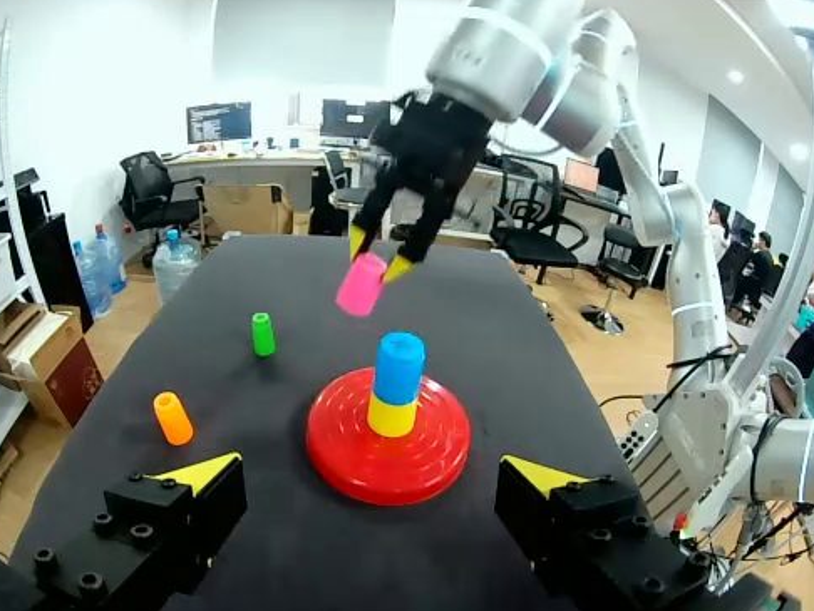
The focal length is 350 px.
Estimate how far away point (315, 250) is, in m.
0.810
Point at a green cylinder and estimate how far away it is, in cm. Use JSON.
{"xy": [260, 322], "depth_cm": 44.5}
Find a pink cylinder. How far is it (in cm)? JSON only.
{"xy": [360, 288], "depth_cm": 34.5}
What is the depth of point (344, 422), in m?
0.353
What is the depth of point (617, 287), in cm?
271.7
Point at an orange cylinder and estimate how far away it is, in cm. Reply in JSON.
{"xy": [170, 410], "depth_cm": 30.6}
